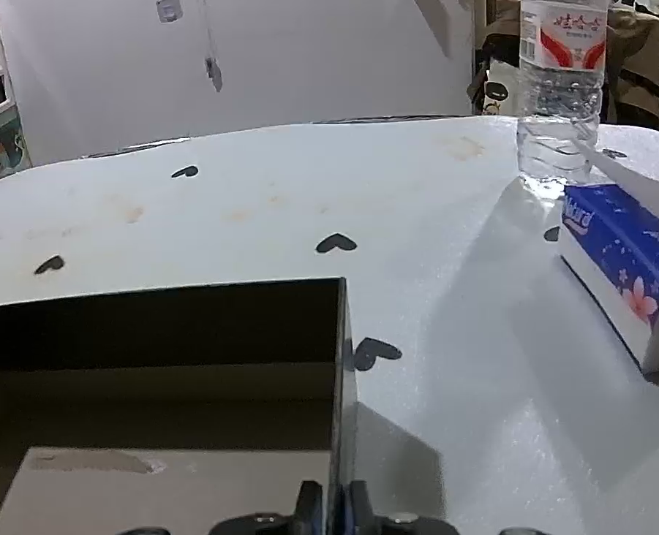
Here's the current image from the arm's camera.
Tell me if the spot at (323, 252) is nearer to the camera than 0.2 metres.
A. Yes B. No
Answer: B
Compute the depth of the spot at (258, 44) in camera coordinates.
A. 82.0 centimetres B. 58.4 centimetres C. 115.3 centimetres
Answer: C
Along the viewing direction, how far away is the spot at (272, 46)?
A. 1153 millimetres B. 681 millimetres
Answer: A
